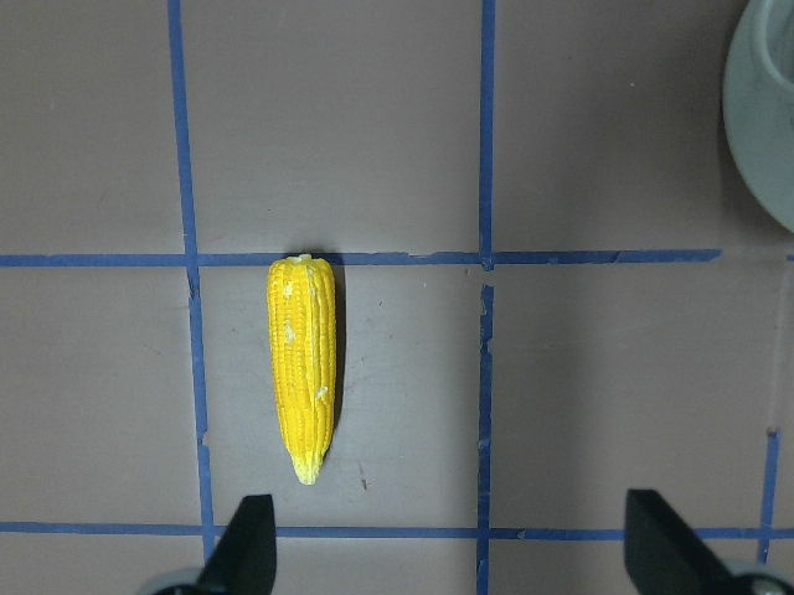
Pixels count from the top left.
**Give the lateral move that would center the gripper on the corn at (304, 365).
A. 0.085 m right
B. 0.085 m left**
B

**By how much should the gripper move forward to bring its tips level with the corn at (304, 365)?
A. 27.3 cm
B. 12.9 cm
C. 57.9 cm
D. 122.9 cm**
A

